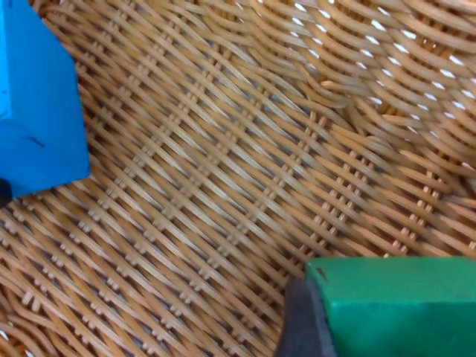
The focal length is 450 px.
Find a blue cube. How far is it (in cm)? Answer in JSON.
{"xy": [43, 145], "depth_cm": 14.6}
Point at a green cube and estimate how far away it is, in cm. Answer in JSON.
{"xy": [392, 306], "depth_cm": 11.1}
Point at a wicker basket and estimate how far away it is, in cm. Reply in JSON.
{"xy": [270, 135], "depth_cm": 17.1}
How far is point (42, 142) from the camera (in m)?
0.144
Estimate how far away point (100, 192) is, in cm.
17.4
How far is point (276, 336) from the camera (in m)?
0.155
